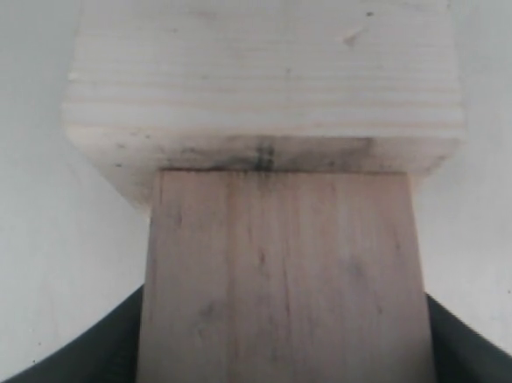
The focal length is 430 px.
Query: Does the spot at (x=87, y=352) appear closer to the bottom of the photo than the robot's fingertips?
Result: Yes.
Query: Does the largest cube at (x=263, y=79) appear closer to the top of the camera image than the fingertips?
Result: Yes.
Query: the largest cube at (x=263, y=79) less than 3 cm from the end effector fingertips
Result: No.
